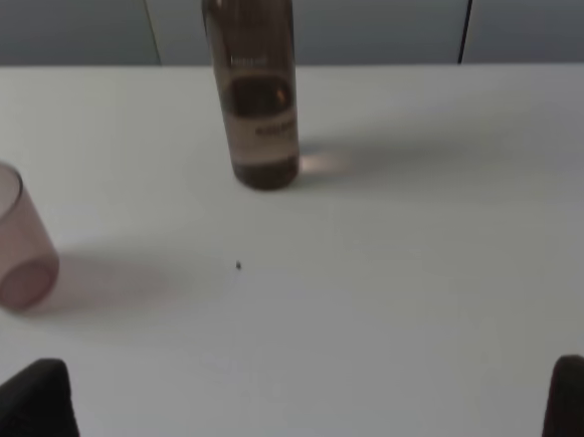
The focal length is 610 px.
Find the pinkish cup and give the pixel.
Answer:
[1, 239]

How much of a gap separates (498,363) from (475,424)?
4.8 cm

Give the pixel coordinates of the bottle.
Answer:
(254, 89)

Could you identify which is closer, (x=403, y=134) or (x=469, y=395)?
(x=469, y=395)

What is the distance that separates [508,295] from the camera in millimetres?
450

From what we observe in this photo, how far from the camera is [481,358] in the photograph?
16.47 inches

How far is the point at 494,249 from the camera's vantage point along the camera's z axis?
477 mm

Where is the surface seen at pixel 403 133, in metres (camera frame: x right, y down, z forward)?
(0.103, -0.079, 0.566)

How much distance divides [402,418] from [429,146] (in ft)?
0.842

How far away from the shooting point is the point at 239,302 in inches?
17.85

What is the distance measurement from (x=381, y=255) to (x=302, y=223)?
71mm

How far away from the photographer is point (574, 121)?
22.35 inches

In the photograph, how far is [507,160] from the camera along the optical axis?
1.767 feet

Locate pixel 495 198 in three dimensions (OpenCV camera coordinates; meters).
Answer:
(0.168, -0.017, 0.511)

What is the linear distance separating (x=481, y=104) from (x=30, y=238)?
41.4 centimetres

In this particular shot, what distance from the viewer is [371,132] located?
0.569 meters

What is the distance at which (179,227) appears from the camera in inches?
19.80
